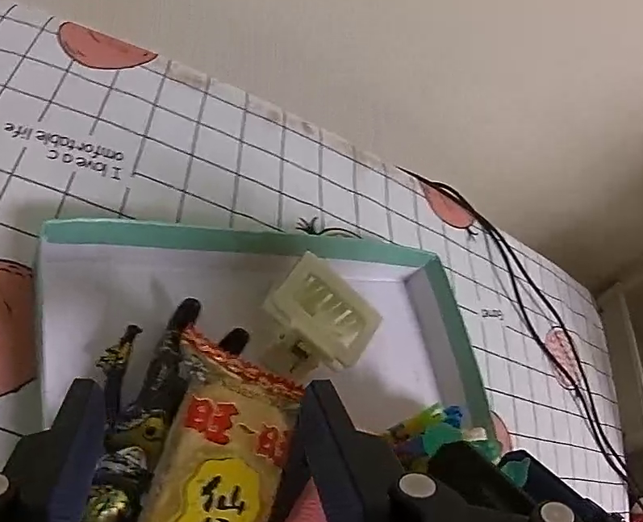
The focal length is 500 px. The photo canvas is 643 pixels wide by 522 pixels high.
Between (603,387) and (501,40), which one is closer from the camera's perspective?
(501,40)

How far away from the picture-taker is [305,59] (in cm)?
37.0

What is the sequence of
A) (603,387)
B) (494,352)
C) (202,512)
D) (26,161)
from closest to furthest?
(202,512) → (26,161) → (494,352) → (603,387)

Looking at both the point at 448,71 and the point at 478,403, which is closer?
the point at 478,403

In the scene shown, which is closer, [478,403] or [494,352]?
[478,403]

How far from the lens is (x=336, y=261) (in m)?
0.274

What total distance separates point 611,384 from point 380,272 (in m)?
0.355

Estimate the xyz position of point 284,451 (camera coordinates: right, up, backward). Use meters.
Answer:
(-0.010, -0.063, -0.158)

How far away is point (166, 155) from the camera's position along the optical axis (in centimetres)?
26.3

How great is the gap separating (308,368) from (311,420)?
4.42 inches

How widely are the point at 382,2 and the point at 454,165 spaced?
18.3 cm

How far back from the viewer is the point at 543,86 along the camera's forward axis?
1.295 ft

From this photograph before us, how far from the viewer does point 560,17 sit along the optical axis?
34.0cm

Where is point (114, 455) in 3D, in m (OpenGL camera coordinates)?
(-0.066, -0.065, -0.144)

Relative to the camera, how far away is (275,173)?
12.04 inches

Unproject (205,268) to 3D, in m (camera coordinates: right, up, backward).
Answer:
(-0.055, -0.003, -0.231)

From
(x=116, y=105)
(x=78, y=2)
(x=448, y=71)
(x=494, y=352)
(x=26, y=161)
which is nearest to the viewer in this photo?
(x=26, y=161)

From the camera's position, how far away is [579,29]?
1.140 feet

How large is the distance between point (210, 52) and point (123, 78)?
0.300 feet

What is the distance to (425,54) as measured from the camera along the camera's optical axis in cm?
37.2

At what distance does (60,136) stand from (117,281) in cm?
9.2

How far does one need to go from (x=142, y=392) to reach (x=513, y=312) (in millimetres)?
323

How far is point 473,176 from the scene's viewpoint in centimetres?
48.0
